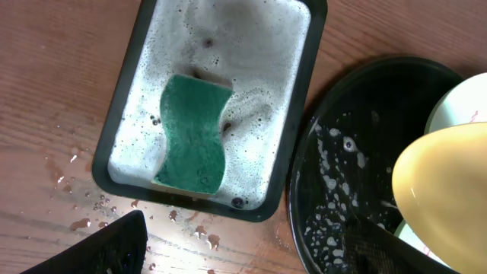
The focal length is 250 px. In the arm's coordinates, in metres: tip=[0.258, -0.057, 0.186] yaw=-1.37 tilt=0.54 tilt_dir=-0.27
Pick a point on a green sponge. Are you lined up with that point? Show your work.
Green sponge: pixel (195, 98)
Where the gripper would land: (202, 172)
Gap right in the image ≈ -0.008 m
Gap up in the image ≈ 0.076 m
Image right, in the arm's axes = (cos(yaw), sin(yaw)) = (cos(-1.37), sin(-1.37)) = (0.199, -0.980)
Image up, in the arm's axes = (-sin(yaw), cos(yaw)) = (0.980, 0.199)
Move = gap right × image right + gap up × image up = -0.008 × (0.199, -0.980) + 0.076 × (0.980, 0.199) = (0.073, 0.023) m
Target = tip + move = (0.258, -0.057) + (0.073, 0.023) = (0.331, -0.034) m
Distance to move = √(0.073² + 0.023²) = 0.077 m
Lined up (within 0.02 m)? 0.077 ≥ 0.02, so no
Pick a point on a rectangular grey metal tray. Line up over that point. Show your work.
Rectangular grey metal tray: pixel (240, 44)
Where the gripper would land: (202, 172)
Gap right in the image ≈ 0.045 m
Gap up in the image ≈ 0.144 m
Image right, in the arm's axes = (cos(yaw), sin(yaw)) = (cos(-1.37), sin(-1.37)) = (0.199, -0.980)
Image up, in the arm's axes = (-sin(yaw), cos(yaw)) = (0.980, 0.199)
Move = gap right × image right + gap up × image up = 0.045 × (0.199, -0.980) + 0.144 × (0.980, 0.199) = (0.150, -0.015) m
Target = tip + move = (0.258, -0.057) + (0.150, -0.015) = (0.408, -0.072) m
Distance to move = √(0.150² + (-0.015)²) = 0.151 m
Already lined up (within 0.02 m)? 0.151 ≥ 0.02, so no
